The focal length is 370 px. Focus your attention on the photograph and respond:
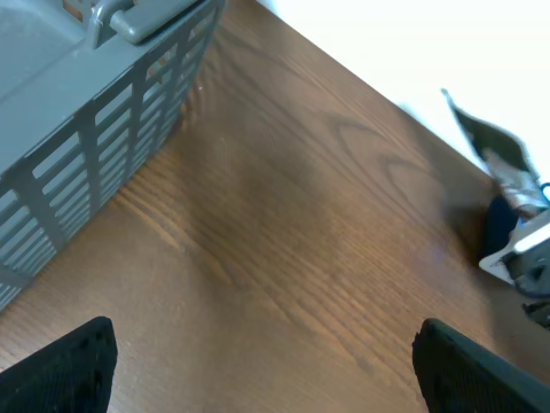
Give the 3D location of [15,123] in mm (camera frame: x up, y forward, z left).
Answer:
(24, 104, 75)

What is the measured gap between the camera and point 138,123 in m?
0.227

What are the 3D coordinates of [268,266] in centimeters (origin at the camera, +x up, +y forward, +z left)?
(-6.5, 40.1, 0.7)

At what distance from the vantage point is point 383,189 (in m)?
0.491

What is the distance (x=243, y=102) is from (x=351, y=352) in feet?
1.035

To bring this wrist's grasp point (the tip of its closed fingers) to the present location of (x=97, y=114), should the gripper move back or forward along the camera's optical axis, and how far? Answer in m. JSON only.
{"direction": "forward", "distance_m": 0.067}

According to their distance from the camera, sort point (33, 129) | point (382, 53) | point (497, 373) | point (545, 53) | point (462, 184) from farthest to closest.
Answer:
1. point (462, 184)
2. point (382, 53)
3. point (545, 53)
4. point (33, 129)
5. point (497, 373)

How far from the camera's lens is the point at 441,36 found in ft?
1.469

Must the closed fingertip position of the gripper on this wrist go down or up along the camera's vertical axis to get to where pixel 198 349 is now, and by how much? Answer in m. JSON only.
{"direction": "down", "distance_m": 0.101}

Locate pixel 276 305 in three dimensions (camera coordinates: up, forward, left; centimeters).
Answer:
(-10.4, 39.0, -0.1)

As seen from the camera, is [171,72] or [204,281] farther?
[204,281]

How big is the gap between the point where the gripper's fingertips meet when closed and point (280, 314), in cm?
30.3

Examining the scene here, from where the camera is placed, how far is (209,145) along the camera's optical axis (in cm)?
42.4

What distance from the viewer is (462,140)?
0.549m

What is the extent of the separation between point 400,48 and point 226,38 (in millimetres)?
227

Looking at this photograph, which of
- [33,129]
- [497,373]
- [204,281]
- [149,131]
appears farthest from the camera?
[204,281]

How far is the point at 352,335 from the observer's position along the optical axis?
1.341ft

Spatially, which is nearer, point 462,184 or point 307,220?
point 307,220

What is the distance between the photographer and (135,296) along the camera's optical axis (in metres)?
0.345

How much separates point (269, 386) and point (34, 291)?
0.233 meters

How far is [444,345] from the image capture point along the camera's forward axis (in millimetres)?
83

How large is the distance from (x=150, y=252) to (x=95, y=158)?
18.0 centimetres

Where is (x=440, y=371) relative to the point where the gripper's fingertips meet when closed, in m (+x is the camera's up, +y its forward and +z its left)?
(-0.003, -0.011, -0.041)

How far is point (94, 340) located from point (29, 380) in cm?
2.3

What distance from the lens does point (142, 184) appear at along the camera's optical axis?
0.382 meters

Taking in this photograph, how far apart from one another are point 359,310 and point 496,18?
351mm

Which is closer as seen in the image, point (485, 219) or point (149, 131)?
point (149, 131)
